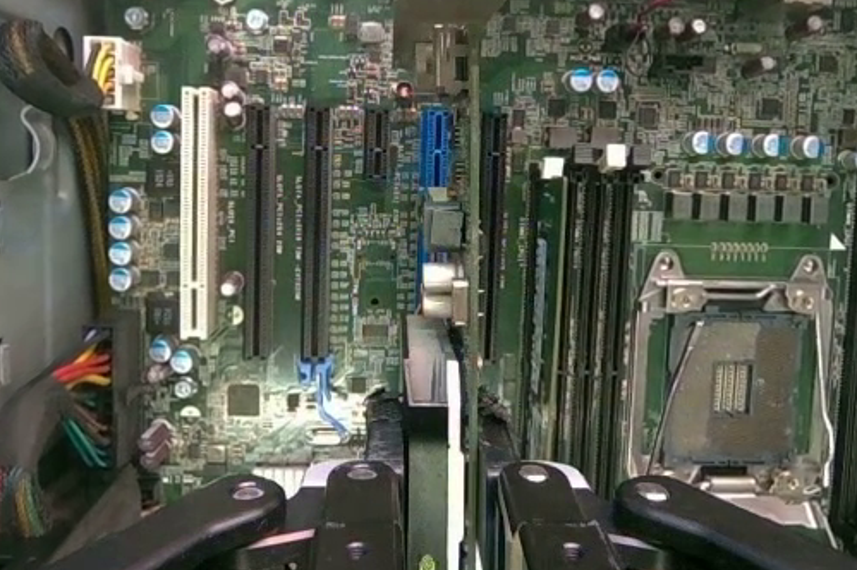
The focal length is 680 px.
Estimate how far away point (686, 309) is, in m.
0.247
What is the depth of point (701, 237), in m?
0.250
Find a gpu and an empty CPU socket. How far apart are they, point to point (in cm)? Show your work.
Gpu: at (433, 448), depth ≈ 12.9 cm
Empty CPU socket: at (727, 382), depth ≈ 25.3 cm
Offset in the image plane ≈ 11.9 cm
Depth offset = 25.3 - 12.9 = 12.4 cm
Straight-line distance = sqrt(offset in the image plane^2 + depth offset^2) = sqrt(11.9^2 + 12.4^2) = 17.2 cm
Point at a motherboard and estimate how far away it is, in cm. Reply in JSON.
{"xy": [351, 306], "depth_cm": 24.6}
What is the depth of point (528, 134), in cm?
24.4
